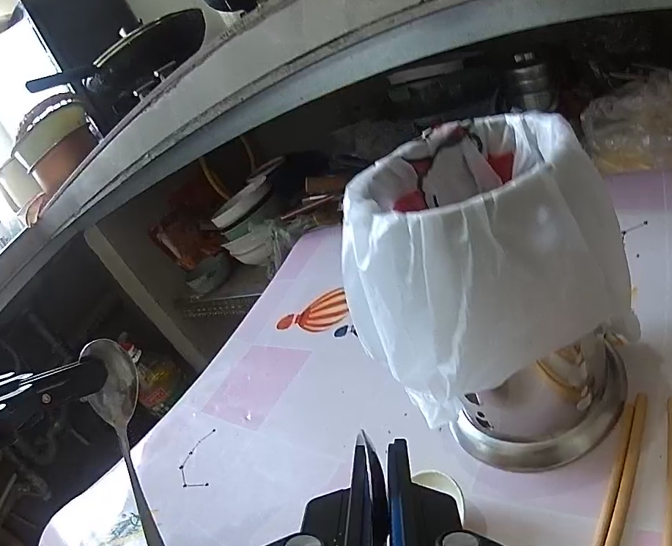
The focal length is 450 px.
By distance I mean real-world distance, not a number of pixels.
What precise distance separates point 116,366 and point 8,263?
1.083m

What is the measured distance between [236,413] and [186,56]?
2.644 feet

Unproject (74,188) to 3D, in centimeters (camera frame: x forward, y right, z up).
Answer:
(80.5, -53.5, 19.2)

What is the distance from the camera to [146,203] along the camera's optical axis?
109.6cm

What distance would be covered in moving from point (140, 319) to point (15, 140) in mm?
698

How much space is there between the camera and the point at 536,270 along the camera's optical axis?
0.156m

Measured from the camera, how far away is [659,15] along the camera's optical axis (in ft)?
1.785

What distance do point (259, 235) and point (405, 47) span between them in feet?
1.795

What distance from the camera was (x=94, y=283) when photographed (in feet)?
5.048

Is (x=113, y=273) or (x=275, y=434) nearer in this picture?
(x=275, y=434)

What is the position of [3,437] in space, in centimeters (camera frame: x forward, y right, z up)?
(16.5, -16.6, -7.0)

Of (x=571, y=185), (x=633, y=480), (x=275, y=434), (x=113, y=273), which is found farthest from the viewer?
(x=113, y=273)

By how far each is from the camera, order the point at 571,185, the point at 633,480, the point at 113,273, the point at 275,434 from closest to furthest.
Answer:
the point at 571,185
the point at 633,480
the point at 275,434
the point at 113,273

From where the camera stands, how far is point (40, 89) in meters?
0.628

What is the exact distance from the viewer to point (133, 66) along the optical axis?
78.5cm

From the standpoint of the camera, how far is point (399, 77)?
80.0 cm

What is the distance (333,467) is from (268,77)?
37.2 centimetres

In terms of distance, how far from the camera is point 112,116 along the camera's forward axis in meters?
0.859

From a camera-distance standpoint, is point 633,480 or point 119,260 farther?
point 119,260

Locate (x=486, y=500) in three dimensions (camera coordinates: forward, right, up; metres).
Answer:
(0.218, 0.084, -0.126)

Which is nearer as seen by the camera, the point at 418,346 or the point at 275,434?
the point at 418,346

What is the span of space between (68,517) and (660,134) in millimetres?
747

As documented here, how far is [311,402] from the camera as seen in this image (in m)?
0.363
